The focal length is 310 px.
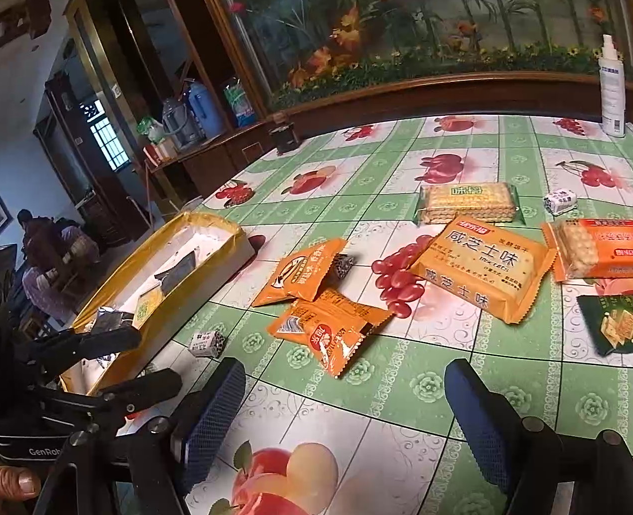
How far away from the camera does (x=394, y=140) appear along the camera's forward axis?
499 mm

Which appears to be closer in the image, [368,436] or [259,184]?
[368,436]

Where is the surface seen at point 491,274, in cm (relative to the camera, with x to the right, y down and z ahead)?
(11.8, 1.0, 18.6)

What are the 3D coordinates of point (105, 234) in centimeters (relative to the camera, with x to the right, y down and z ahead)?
(-297.3, -37.5, 360.2)

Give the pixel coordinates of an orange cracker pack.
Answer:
(613, 250)

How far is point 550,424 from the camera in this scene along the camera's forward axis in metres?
0.111

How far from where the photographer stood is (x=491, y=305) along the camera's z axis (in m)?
0.178

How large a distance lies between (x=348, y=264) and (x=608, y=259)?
8.79 inches

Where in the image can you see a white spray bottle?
(612, 84)

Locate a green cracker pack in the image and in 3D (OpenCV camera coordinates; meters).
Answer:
(468,202), at (0.138, -0.052, 0.256)

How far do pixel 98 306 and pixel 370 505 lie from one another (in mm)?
448

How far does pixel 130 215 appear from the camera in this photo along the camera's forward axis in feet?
11.035

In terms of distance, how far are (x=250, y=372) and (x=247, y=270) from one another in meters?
0.141

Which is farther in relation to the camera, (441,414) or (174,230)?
(174,230)

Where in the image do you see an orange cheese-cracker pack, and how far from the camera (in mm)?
(481, 268), 193 mm

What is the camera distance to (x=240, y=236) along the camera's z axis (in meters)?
0.337

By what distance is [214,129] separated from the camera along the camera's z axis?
5.311 ft

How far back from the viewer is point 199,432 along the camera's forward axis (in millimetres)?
75

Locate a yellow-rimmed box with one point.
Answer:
(230, 230)

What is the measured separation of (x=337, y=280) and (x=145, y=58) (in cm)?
247.3

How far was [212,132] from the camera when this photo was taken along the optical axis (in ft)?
5.343

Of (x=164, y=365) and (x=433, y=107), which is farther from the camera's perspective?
(x=433, y=107)

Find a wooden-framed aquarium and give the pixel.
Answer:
[435,9]
